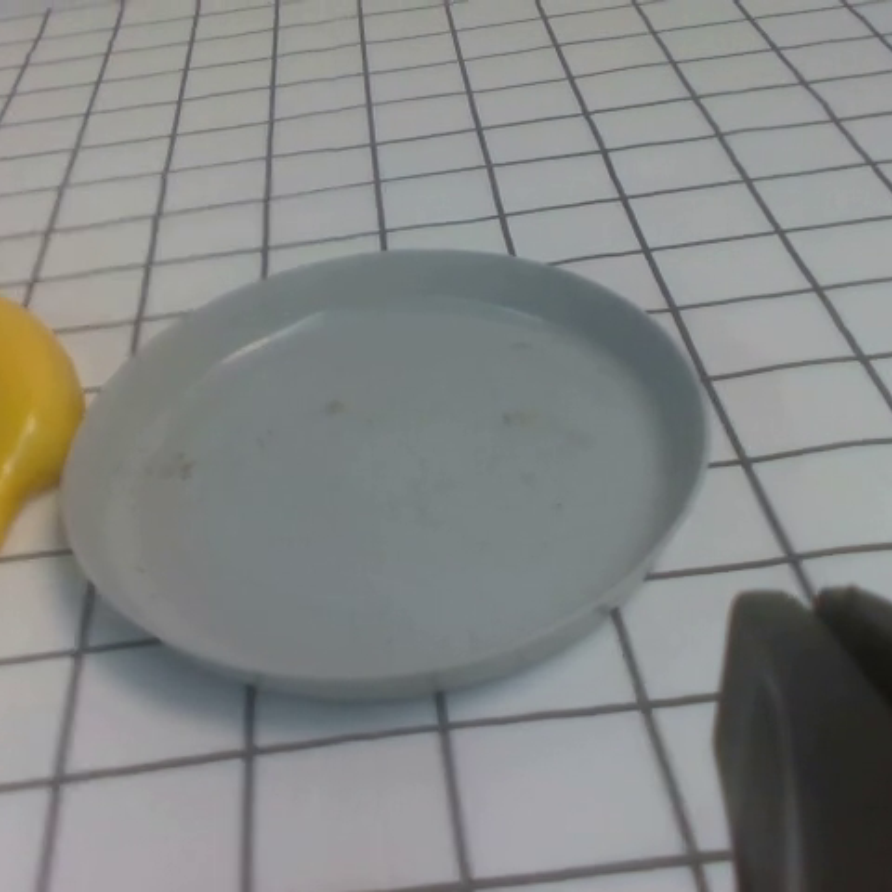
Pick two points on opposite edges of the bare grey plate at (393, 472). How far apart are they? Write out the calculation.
Actual size: about 18.3 cm
Opposite edges: (65, 473), (701, 473)
Size in pixels = 701 - 65 = 636 px
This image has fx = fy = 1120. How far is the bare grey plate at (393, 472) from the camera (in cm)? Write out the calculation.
Depth = focal length * actual size / size in pixels = 1120 * 18.3 / 636 = 32.2 cm
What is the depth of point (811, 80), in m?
0.497
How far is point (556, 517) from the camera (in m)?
0.317
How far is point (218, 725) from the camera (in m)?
0.286
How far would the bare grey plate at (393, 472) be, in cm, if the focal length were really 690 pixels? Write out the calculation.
Depth = focal length * actual size / size in pixels = 690 * 18.3 / 636 = 19.9 cm
